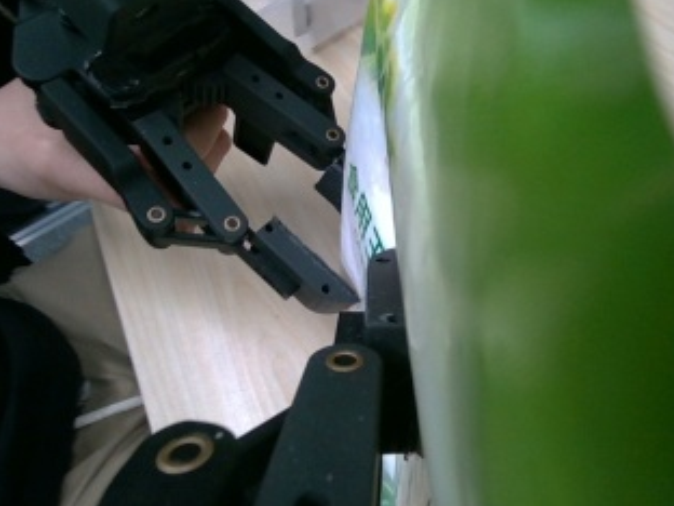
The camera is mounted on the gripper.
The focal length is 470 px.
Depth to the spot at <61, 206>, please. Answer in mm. 1306
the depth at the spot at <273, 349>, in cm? 24.1
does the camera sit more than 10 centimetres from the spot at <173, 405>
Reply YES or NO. YES
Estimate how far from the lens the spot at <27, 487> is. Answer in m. 0.306
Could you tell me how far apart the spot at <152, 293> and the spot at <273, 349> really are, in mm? 88
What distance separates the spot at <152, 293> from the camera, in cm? 28.1
